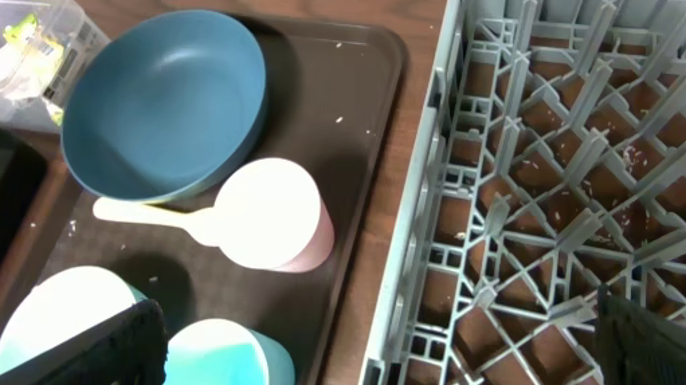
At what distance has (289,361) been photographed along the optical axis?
32.9cm

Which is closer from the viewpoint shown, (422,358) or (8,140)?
(422,358)

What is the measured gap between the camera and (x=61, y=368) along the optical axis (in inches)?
2.81

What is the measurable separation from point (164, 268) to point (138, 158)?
119mm

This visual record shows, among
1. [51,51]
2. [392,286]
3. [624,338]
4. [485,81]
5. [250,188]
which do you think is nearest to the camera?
[624,338]

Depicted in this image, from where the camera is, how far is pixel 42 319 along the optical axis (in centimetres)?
36.5

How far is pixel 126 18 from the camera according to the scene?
0.524 meters

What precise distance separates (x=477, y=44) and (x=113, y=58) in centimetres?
35.7

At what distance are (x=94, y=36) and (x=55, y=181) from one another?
15.3 centimetres

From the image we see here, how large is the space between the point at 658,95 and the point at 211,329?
38.5cm

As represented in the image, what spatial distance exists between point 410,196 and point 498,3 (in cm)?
22.5

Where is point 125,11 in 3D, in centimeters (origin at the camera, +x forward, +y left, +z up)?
(52.9, 25.9, 21.8)

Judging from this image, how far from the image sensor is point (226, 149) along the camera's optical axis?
0.421 metres

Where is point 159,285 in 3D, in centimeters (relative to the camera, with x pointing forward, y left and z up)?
(39.1, 15.8, -8.0)

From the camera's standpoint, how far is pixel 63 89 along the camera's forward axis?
17.05 inches

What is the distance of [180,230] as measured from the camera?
0.405 meters

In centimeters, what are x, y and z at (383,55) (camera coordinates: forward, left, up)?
(42.1, -4.0, 13.5)

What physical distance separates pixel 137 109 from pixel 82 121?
52 mm

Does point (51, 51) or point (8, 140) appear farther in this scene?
point (8, 140)

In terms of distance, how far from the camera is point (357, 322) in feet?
1.112

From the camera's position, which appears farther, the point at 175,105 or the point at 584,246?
the point at 175,105

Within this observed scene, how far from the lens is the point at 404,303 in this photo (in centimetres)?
28.1

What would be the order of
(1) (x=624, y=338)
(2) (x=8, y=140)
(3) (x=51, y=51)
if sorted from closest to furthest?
(1) (x=624, y=338), (3) (x=51, y=51), (2) (x=8, y=140)
